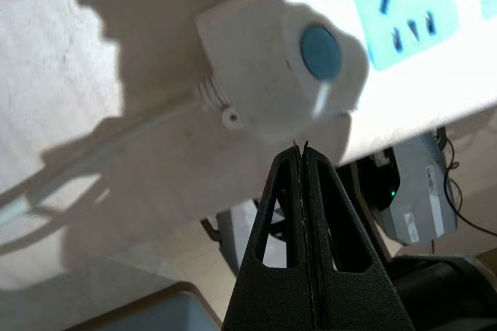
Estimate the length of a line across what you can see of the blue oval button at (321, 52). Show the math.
True size ≈ 1.5 cm
Edges: (301, 57), (339, 48)
Size in the image = sqrt((339 - 301)^2 + (57 - 48)^2) = 39 px
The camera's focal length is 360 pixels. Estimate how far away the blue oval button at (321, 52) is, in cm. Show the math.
Distance from the camera = focal length * true size / size in the image = 360 * 1.5 / 39 = 13.8 cm
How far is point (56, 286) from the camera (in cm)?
106.7
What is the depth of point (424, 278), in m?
0.37
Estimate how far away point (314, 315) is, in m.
0.07
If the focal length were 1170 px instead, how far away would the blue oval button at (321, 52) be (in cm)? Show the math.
Distance from the camera = focal length * true size / size in the image = 1170 * 1.5 / 39 = 45.0 cm
